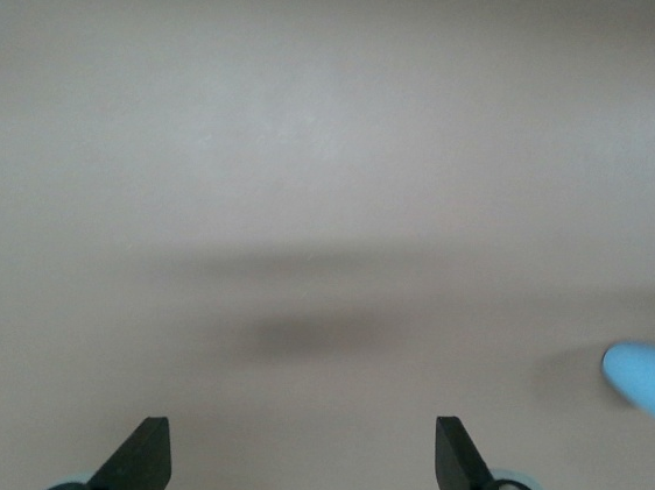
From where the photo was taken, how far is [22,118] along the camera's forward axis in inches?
17.69

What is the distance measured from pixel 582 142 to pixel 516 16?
0.510 feet

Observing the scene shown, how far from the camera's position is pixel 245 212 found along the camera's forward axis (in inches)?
19.13

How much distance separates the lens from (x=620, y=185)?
51.9cm

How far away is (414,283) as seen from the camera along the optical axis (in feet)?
1.697

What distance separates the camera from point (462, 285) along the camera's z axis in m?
0.523

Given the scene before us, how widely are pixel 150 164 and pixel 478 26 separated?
1.214ft

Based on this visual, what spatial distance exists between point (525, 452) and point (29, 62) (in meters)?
0.716

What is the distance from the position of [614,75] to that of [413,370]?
0.403 meters

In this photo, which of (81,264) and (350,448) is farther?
(350,448)

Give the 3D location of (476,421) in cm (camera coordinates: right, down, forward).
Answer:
(18.7, 22.3, 55.7)

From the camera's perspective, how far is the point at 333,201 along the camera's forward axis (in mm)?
492

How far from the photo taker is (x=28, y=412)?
0.503 metres

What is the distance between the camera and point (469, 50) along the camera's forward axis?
0.477 meters

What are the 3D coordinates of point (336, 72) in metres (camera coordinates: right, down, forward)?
(0.009, -0.177, 0.469)

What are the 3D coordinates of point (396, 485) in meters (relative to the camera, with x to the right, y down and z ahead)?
(0.088, 0.307, 0.563)

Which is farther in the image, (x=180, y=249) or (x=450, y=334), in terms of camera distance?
(x=450, y=334)

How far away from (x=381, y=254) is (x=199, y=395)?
26.5 centimetres

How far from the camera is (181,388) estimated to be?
514 millimetres

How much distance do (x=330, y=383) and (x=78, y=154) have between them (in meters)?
0.369

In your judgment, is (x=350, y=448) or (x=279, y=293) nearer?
(x=279, y=293)
